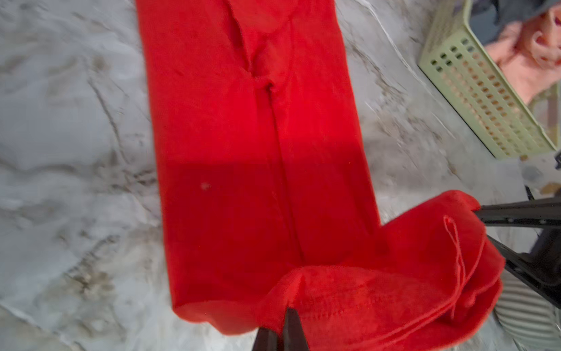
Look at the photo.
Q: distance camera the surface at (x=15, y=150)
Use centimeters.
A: 16.6 cm
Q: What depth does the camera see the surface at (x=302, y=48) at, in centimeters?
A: 29.6 cm
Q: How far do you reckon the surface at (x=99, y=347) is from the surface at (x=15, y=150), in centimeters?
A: 14.3 cm
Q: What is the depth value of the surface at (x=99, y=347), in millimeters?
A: 157 mm
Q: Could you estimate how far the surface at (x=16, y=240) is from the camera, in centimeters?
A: 15.4 cm
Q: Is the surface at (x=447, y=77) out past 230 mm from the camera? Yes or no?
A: Yes
